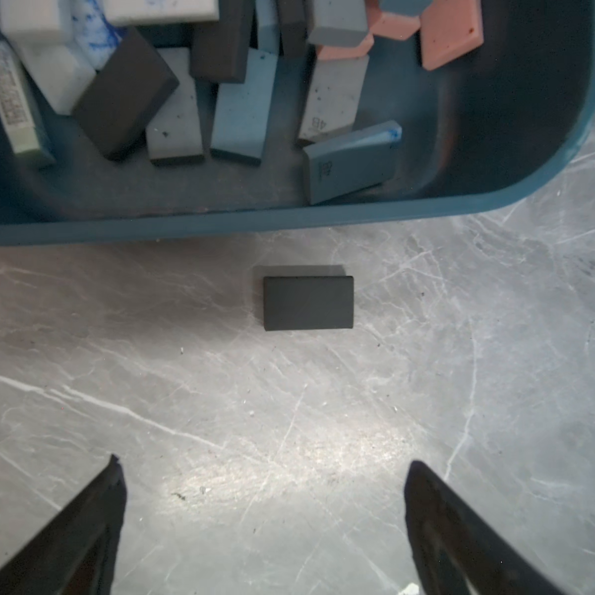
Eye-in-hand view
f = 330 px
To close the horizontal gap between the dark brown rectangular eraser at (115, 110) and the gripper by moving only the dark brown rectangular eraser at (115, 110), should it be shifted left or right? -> right
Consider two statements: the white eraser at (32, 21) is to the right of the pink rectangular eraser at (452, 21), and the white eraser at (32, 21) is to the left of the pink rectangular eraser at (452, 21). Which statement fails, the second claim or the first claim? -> the first claim
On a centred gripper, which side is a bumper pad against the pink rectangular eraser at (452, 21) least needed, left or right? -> left
